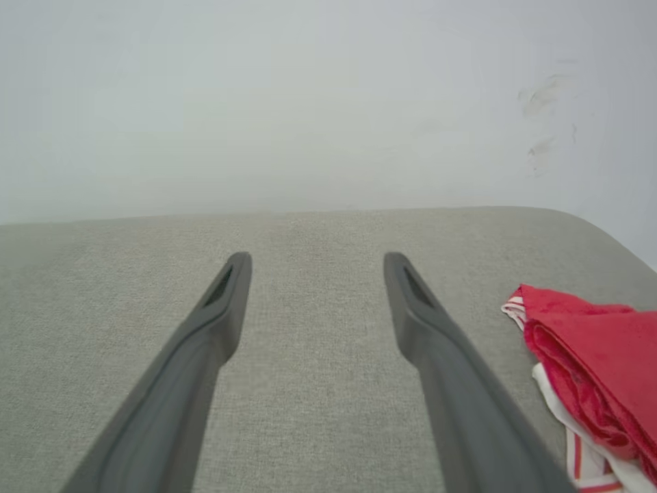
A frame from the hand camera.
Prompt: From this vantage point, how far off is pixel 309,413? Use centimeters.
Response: 22.6 cm

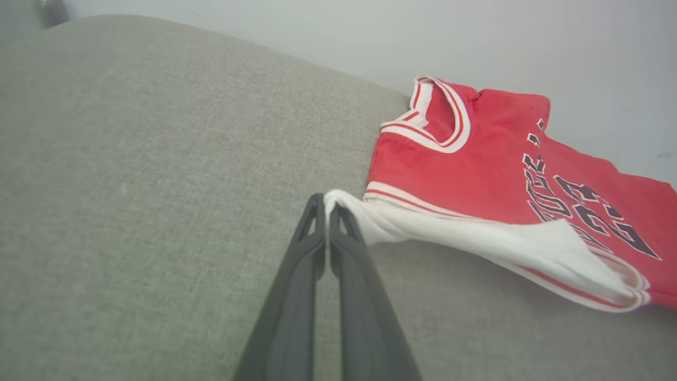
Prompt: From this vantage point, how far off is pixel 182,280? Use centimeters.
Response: 12.2 cm

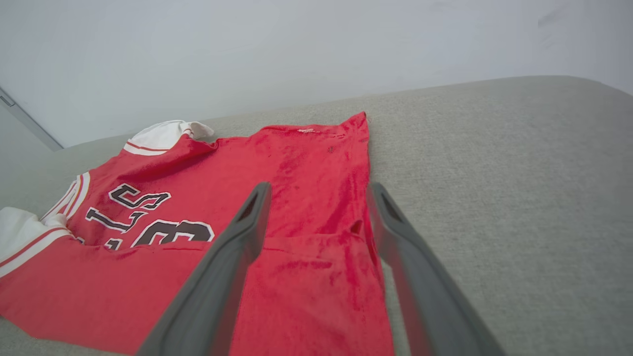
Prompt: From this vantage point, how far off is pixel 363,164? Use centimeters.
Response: 21.8 cm

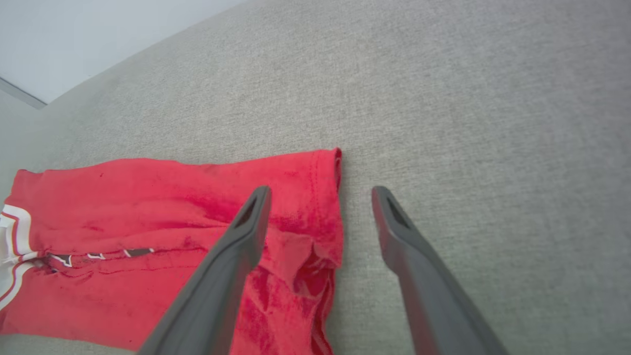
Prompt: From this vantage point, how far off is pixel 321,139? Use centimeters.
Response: 17.7 cm

